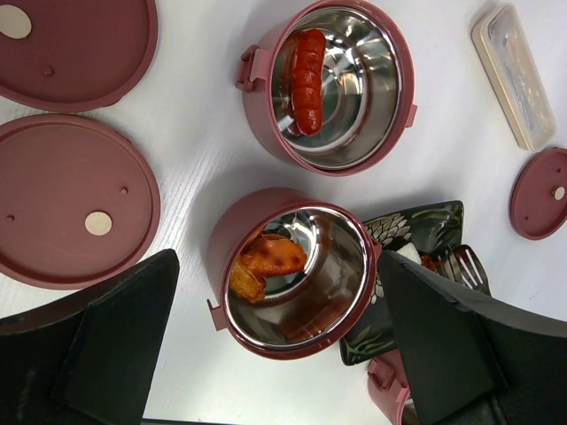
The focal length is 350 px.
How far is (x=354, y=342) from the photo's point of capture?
44.3cm

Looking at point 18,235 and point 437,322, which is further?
point 18,235

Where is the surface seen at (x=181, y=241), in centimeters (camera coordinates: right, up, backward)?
(-10.1, -2.5, -33.7)

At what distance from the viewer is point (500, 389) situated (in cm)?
6.9

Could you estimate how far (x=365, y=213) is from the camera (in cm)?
41.4

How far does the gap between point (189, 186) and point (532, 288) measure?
60.7 cm

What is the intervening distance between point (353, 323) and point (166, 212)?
204 mm

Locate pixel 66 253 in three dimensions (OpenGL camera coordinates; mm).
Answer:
(-188, -33, -294)

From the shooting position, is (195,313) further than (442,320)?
Yes

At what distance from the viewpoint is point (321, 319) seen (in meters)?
0.339

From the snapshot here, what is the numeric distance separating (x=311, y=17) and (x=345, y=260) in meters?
0.220

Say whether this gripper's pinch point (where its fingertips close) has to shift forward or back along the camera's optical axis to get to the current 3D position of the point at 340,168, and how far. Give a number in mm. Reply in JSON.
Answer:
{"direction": "forward", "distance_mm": 174}

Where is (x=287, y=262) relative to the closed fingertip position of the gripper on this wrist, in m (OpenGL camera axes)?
(0.004, -0.028, -0.203)

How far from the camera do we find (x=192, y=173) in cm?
32.5

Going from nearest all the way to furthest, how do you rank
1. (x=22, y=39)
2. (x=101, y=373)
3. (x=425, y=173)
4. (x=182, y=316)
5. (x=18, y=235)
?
(x=101, y=373), (x=22, y=39), (x=18, y=235), (x=182, y=316), (x=425, y=173)

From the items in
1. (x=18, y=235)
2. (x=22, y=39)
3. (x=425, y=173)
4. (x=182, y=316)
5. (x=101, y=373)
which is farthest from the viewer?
(x=425, y=173)

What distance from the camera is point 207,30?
29.8cm

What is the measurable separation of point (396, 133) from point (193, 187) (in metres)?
0.199

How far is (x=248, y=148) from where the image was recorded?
13.35 inches

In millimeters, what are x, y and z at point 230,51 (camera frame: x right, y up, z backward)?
(-49, 148, -309)

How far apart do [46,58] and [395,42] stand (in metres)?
0.281

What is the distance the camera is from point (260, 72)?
10.35 inches

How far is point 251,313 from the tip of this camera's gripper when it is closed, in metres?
0.203

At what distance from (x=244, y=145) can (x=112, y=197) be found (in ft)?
0.420

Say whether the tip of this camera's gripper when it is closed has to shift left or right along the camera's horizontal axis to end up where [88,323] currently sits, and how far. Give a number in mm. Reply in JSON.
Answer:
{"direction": "left", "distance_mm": 44}

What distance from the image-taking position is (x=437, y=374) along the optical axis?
0.318 feet

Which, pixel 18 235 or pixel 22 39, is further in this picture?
pixel 18 235
